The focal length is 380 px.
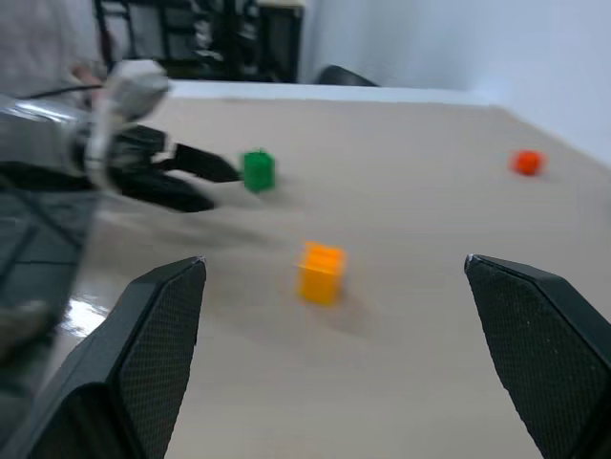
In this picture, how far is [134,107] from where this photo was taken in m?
0.299

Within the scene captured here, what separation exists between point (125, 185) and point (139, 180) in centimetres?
1.2

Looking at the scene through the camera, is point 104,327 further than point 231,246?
No

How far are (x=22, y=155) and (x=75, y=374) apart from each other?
335mm

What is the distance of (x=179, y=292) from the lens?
8.2 centimetres

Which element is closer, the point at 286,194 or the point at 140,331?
the point at 140,331

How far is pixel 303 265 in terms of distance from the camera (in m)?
0.285

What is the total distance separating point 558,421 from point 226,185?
0.412 metres

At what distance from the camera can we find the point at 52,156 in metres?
0.314

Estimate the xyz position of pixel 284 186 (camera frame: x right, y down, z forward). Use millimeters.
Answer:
(-17, -49, 456)

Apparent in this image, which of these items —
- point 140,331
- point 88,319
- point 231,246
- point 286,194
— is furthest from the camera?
point 286,194

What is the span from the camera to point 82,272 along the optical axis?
314 millimetres

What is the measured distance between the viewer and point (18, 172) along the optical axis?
0.323m

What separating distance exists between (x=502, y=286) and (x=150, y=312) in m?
0.074

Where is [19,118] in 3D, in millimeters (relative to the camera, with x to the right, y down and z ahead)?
(-222, -87, 299)

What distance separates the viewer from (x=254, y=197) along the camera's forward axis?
43.1cm

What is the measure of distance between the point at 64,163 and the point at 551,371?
35.8 centimetres

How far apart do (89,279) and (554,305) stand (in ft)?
1.068

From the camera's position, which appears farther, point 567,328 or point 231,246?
point 231,246

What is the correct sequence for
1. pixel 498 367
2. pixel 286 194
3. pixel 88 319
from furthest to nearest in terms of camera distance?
1. pixel 286 194
2. pixel 88 319
3. pixel 498 367

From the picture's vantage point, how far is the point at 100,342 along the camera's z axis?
6.1cm

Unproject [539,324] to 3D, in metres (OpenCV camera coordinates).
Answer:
(0.046, 0.018, 0.071)

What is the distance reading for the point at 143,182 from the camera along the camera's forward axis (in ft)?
1.032
